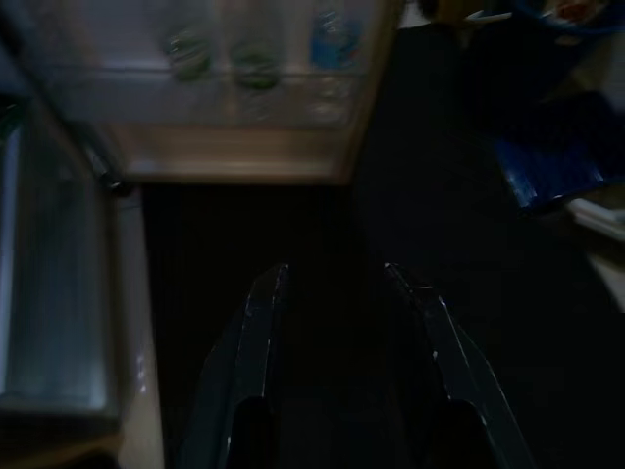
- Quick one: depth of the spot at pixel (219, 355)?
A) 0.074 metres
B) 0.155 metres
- A)
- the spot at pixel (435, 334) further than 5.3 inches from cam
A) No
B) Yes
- A)
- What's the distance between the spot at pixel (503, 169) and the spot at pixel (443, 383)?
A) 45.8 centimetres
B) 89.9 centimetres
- B)
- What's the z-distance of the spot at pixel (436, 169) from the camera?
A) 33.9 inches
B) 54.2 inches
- A)
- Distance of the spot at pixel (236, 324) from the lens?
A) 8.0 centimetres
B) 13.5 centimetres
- A)
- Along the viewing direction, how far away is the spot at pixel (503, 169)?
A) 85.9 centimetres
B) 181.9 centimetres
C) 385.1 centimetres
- A)
